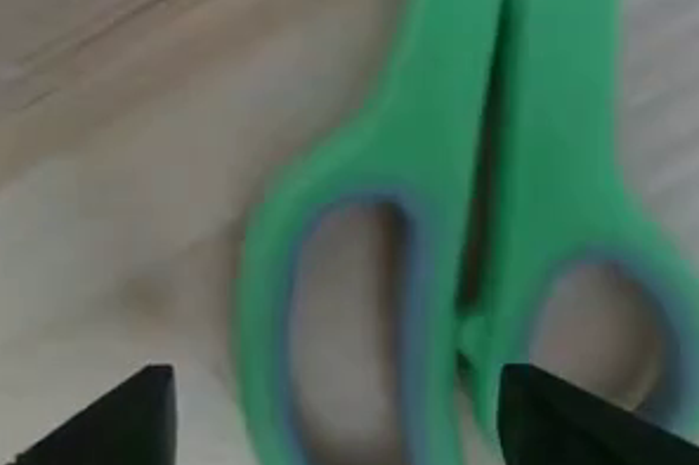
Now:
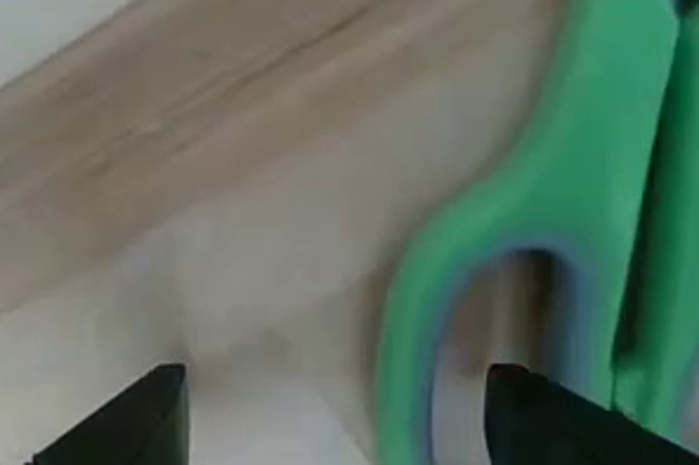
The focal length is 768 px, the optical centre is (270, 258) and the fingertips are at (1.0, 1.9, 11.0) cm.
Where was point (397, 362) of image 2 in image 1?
[254, 311]
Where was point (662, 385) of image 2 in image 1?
[500, 329]
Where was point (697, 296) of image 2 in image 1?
[528, 245]
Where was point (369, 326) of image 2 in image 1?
[229, 276]
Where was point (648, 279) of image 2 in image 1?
[488, 236]
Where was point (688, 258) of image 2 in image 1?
[518, 210]
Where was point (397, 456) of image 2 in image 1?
[260, 404]
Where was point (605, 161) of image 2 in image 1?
[443, 117]
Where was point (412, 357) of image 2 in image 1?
[268, 307]
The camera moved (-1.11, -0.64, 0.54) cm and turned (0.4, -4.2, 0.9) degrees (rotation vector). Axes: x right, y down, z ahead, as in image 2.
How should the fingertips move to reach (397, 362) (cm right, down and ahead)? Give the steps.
In image 1: (254, 311)
Lens distortion: small
Corrected for the turn = (254, 311) rotated by (-0.4, 4.2, -0.9) degrees = (311, 316)
Shift in x = 311 − 397 = -86 px
Pixels from centre = 311 − 270 = 41 px
Depth = (focal length × move right − pixels from centre × move ahead) ÷ shift = (768 × (-1.11) − 41 × 0.54) ÷ (-86) = (-852.48 − 22.14) ÷ (-86) = -874.62 ÷ (-86) = 10.2 cm
Right of the camera = (x − centre x) × depth ÷ focal length = (397 − 270) × 10.2 ÷ 768 = 1.7 cm
Down from the camera = (y − centre y) × depth ÷ focal length = (362 − 258) × 10.2 ÷ 768 = 1.4 cm
From the fingertips = (right, down, depth) − fingertips = (1.7, 1.4, 10.2) − (1.0, 1.9, 11.0) = (0.7, -0.5, -0.8) cm
Would the fingertips close on that exact spot? yes
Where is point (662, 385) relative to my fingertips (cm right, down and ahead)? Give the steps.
In image 1: (500, 329)
Lens distortion: small
Corrected for the turn = (500, 329) rotated by (-0.4, 4.2, -0.9) degrees = (564, 332)
Shift in x = 564 − 662 = -98 px
Pixels from centre = 564 − 270 = 294 px
Depth = (focal length × move right − pixels from centre × move ahead) ÷ shift = (768 × (-1.11) − 294 × 0.54) ÷ (-98) = (-852.48 − 158.76) ÷ (-98) = -1011.24 ÷ (-98) = 10.3 cm
Right of the camera = (x − centre x) × depth ÷ focal length = (662 − 270) × 10.3 ÷ 768 = 5.3 cm
Down from the camera = (y − centre y) × depth ÷ focal length = (385 − 258) × 10.3 ÷ 768 = 1.7 cm
From the fingertips = (right, down, depth) − fingertips = (5.3, 1.7, 10.3) − (1.0, 1.9, 11.0) = (4.3, -0.2, -0.7) cm
Would the fingertips close on that exact spot? maybe
